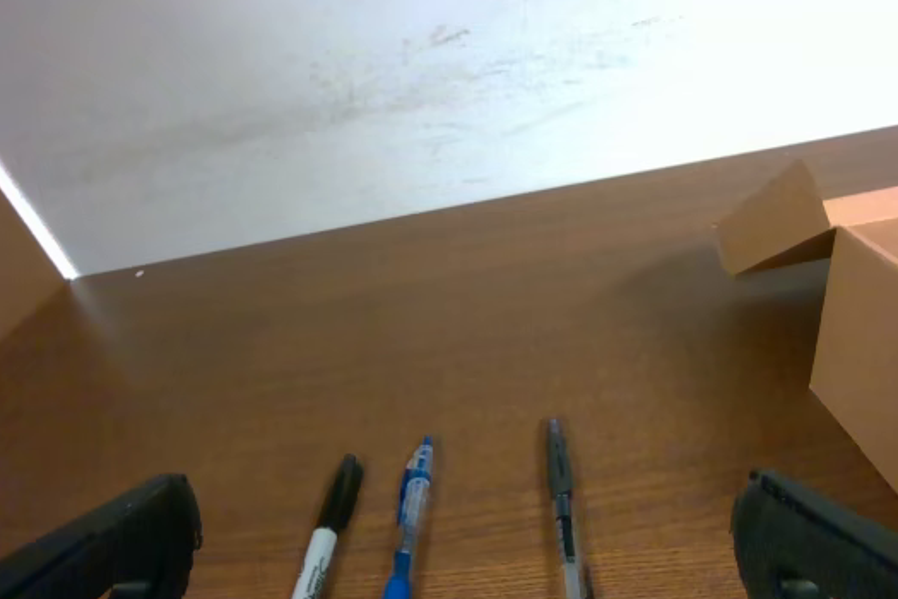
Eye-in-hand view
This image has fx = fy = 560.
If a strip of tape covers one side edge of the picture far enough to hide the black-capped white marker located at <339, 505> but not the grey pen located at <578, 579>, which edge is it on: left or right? left
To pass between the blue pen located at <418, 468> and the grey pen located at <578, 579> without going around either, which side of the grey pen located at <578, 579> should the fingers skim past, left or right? left
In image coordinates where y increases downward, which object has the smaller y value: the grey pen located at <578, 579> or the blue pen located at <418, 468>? the blue pen
